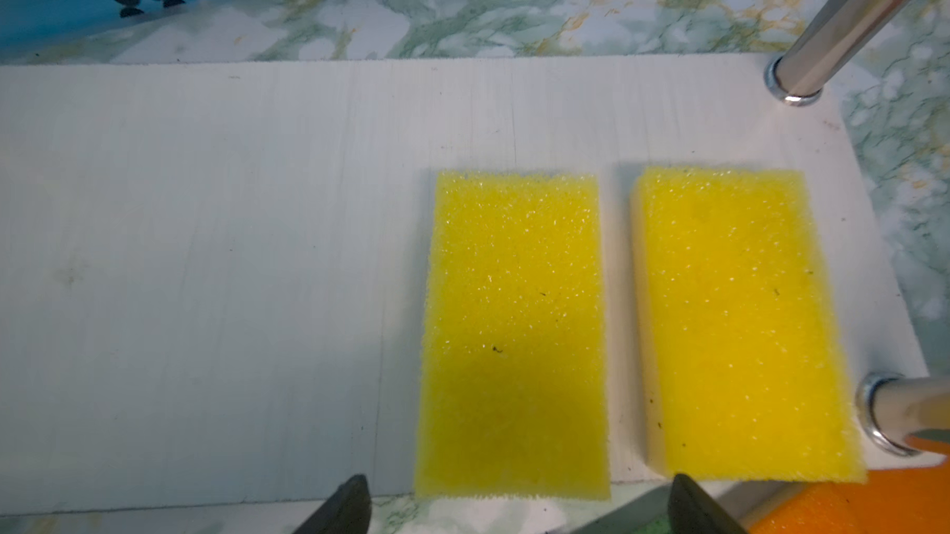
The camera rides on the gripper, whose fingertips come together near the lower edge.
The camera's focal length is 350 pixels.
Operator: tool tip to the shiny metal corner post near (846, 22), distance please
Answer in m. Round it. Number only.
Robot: 0.22
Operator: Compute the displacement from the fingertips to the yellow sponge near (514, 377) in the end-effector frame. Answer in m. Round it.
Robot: right: 0.00, up: 0.01, forward: 0.04
